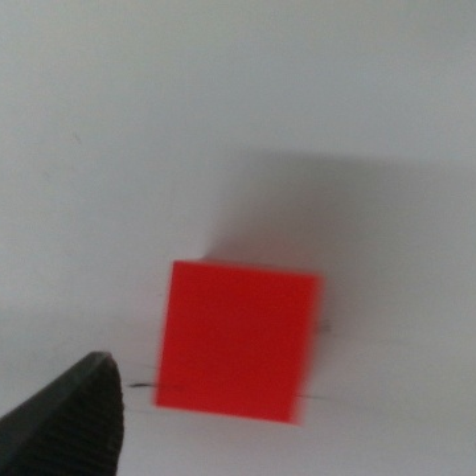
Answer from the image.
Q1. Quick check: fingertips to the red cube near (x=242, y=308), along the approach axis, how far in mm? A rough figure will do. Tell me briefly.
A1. Roughly 73 millimetres.

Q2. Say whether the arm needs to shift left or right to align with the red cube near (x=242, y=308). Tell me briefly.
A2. Left, that's it.

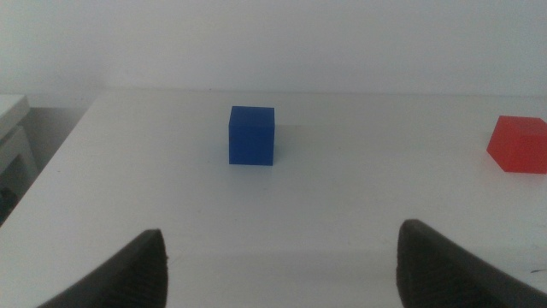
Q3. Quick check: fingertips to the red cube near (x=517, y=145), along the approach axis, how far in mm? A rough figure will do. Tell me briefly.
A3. Roughly 310 millimetres.

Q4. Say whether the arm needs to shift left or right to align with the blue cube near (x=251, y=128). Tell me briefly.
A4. Left, that's it.

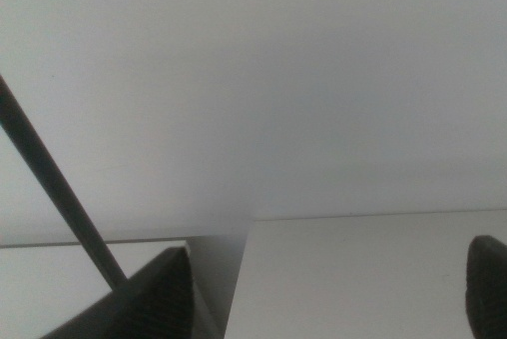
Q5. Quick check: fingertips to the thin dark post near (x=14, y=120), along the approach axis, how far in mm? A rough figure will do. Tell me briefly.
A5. Roughly 195 millimetres.

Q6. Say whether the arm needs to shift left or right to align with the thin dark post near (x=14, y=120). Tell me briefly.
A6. Left, that's it.

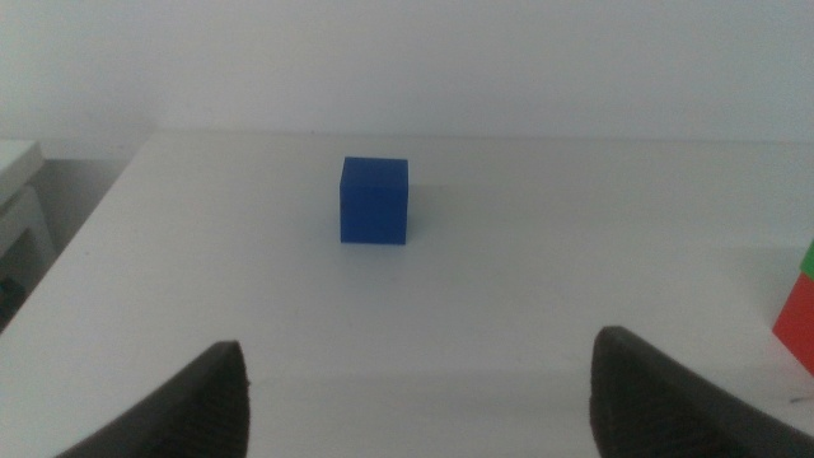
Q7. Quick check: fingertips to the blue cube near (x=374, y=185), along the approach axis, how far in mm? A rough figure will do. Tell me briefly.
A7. Roughly 296 millimetres.

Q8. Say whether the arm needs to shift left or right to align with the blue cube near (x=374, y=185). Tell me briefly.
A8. Left, that's it.

